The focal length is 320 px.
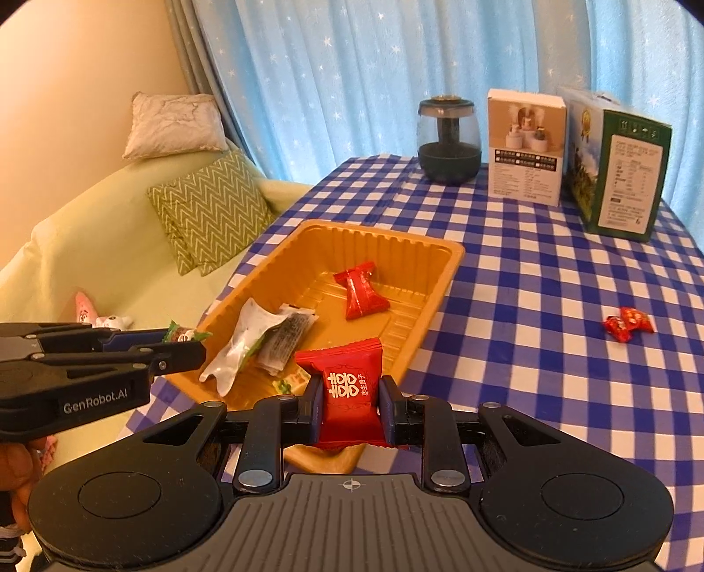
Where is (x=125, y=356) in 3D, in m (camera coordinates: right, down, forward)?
(-0.109, 0.025, 0.130)

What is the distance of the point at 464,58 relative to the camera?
0.600m

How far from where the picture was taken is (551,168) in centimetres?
43.7

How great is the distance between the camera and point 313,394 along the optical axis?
112 millimetres

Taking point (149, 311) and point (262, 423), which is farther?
point (149, 311)

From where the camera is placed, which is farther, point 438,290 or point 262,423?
point 438,290

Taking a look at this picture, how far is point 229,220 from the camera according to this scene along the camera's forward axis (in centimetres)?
112.9

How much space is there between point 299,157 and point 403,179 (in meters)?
0.755

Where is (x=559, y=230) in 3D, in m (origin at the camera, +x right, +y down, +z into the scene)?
(0.318, -0.113, 0.420)

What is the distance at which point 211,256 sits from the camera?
1114 mm

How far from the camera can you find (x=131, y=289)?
1079 millimetres

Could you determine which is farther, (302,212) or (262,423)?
(302,212)

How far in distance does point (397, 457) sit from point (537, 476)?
22.0 cm

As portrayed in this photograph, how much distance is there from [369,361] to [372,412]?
2.3 cm

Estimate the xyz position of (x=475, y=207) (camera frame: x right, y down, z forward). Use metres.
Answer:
(0.208, -0.163, 0.507)

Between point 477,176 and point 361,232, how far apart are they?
36.2 centimetres

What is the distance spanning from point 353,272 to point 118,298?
44.08 inches

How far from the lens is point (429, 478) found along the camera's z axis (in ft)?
0.190

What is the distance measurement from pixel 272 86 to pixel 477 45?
78.1 centimetres

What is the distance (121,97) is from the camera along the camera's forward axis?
38.25 inches

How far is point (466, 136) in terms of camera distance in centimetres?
53.4

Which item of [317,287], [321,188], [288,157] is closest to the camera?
[317,287]

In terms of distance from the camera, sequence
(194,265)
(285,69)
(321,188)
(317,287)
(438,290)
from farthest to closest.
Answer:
(194,265) → (285,69) → (321,188) → (317,287) → (438,290)
